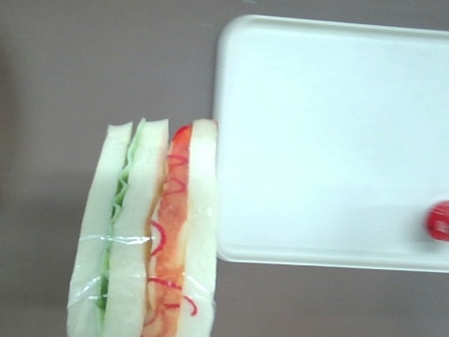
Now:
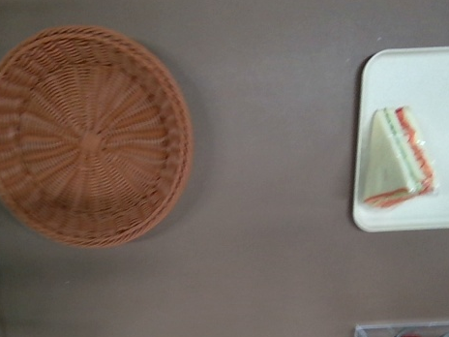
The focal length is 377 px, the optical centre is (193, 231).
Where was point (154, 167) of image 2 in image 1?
out of view
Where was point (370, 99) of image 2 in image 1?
[233, 81]
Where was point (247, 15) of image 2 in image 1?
out of view
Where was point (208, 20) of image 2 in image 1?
out of view
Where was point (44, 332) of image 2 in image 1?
out of view
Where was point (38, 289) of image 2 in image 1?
out of view
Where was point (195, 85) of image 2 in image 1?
out of view
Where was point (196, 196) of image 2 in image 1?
out of view
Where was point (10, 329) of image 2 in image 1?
out of view
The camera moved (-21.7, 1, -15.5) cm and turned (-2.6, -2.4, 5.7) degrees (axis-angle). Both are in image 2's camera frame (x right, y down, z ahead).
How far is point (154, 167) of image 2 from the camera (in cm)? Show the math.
Match in image 1: out of view, so can't triangulate
Depth by eye ≈ 55.5 cm
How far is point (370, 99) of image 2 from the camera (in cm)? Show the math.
Match in image 1: (233, 81)
Lens distortion: small
With the camera's turn undone = (233, 81) rotated by (2.6, 2.4, -5.7) degrees = (234, 56)
Disparity in x = 234 - 370 = -136 px
Pixels from centre = 234 - 193 = 41 px
Depth = (focal length * move right - pixels from centre * move ahead) / disparity = (377 * (-21.7) - 41 * (-15.5)) / (-136) = (-8180.9 - (-635.5)) / (-136) = -7545.4 / (-136) = 55.5 cm
